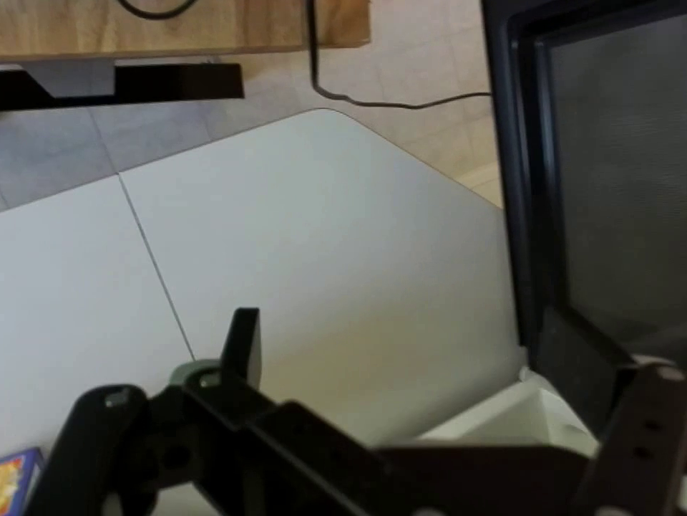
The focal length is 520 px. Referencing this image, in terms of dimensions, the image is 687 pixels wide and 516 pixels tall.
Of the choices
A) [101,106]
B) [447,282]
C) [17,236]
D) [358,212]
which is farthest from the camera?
[101,106]

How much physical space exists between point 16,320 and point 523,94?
1.850 feet

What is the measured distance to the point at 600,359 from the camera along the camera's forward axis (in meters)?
0.133

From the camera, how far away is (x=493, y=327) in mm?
702

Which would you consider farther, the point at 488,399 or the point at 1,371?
the point at 488,399

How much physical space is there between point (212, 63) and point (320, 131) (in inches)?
28.36

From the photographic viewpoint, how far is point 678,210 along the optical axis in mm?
482

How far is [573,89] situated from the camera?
54.5cm

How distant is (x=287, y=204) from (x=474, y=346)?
1.035ft

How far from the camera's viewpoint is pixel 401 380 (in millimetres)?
661

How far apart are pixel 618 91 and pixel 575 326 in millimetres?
437

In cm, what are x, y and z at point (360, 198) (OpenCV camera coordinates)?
(1.8, -6.8, 59.7)

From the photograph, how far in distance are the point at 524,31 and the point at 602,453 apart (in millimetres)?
563

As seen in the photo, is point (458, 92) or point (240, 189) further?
point (458, 92)

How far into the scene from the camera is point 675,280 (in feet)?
1.655

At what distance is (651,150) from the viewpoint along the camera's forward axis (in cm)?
48.9

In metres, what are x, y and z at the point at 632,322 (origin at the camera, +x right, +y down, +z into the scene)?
(0.295, 0.067, 0.564)

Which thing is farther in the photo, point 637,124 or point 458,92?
point 458,92

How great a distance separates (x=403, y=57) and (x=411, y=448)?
1.468 meters

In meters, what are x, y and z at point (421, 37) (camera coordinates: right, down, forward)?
(0.208, -0.598, 1.450)

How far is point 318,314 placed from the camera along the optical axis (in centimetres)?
60.0

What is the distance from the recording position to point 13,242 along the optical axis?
0.466 metres

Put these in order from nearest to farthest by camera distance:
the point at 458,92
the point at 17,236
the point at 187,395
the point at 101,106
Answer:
the point at 187,395, the point at 17,236, the point at 101,106, the point at 458,92
